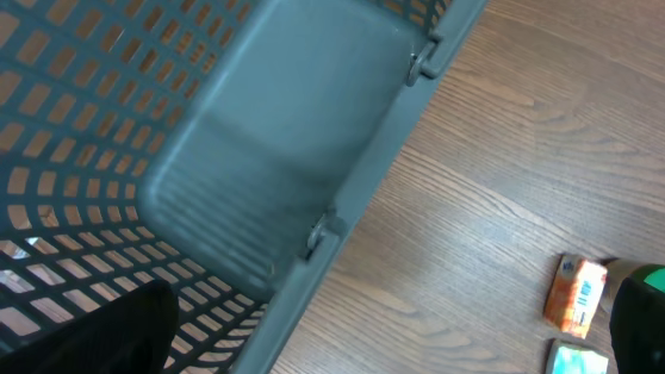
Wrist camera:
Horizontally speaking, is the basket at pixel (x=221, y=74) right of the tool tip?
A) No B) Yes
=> A) No
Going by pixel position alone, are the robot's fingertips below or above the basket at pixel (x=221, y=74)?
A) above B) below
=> B) below
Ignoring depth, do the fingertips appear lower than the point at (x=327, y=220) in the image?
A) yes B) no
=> A) yes
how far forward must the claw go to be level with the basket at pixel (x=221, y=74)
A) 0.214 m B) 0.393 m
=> B) 0.393 m
